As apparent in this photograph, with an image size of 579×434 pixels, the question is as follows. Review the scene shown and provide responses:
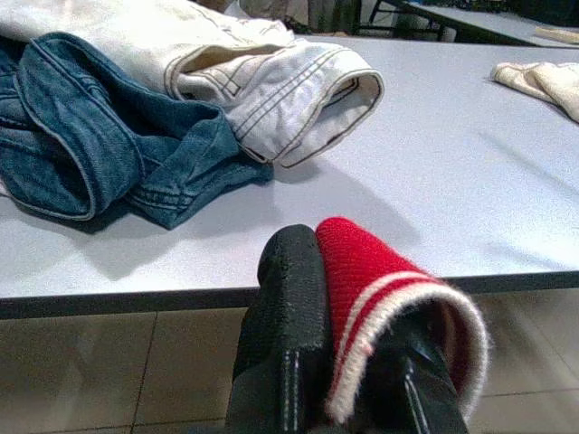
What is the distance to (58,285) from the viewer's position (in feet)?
0.61

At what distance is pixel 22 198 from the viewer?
0.21 meters

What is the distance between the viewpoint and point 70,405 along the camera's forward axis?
2.604 ft

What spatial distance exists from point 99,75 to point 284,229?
7.15 inches

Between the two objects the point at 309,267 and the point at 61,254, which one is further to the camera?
the point at 61,254

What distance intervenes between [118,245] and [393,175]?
200 millimetres

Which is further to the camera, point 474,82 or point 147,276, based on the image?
point 474,82

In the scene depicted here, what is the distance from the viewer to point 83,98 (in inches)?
7.97

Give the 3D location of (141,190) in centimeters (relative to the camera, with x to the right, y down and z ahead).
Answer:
(-8.9, -1.5, 21.6)

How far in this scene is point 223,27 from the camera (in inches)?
11.44

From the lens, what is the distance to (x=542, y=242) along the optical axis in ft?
0.77

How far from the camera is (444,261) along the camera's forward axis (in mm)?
218

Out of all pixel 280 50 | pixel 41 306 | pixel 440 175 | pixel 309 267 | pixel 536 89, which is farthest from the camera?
pixel 536 89

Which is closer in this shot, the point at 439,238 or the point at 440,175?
the point at 439,238

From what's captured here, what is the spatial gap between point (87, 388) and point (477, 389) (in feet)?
3.17

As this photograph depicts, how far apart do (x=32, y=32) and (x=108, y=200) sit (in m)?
0.13

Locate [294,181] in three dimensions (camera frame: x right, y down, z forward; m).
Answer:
(0.001, -0.026, 0.274)

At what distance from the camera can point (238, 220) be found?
9.27 inches

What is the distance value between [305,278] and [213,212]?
18.3 cm

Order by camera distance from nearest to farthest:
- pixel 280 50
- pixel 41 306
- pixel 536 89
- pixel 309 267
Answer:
pixel 309 267, pixel 41 306, pixel 280 50, pixel 536 89

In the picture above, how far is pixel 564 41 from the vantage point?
2.478 ft

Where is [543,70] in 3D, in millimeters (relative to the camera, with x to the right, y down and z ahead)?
(334, -195, 488)

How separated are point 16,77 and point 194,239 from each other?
13.3 cm
